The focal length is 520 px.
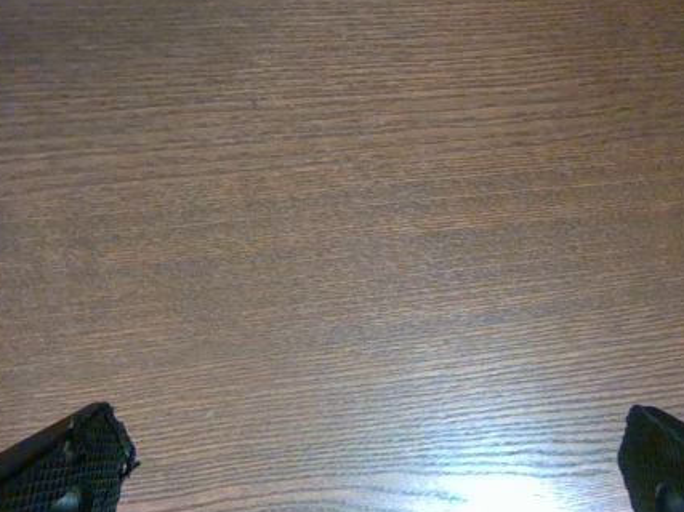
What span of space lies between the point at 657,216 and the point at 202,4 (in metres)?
0.25

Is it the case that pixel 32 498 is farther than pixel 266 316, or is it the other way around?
pixel 266 316

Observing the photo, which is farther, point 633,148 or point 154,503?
point 633,148

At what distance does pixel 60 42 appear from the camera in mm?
233

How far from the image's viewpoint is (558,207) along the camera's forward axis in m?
0.26

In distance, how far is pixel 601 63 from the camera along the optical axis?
0.26 m

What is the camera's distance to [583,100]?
25.8 centimetres

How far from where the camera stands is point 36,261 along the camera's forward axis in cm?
23.4

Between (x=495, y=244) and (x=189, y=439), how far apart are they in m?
0.17

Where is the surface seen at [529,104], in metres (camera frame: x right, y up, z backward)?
(0.095, 0.076, -0.255)

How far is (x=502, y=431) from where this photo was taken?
25.7 centimetres

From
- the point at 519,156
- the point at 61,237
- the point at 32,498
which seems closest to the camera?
the point at 32,498

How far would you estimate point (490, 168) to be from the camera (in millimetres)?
254

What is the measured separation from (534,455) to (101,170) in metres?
0.25

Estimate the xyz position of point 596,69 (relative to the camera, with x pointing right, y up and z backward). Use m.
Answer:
(0.132, 0.097, -0.258)

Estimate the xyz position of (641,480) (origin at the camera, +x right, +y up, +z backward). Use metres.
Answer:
(0.051, -0.038, -0.086)

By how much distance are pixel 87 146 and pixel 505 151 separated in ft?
0.64

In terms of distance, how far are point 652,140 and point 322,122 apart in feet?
0.57

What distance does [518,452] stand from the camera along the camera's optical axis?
0.26 metres

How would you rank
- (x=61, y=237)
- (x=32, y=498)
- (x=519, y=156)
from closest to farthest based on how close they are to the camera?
1. (x=32, y=498)
2. (x=61, y=237)
3. (x=519, y=156)

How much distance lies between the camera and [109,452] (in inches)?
3.69

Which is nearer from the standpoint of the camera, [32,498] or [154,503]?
[32,498]

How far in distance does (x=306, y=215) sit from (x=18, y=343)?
0.14 meters
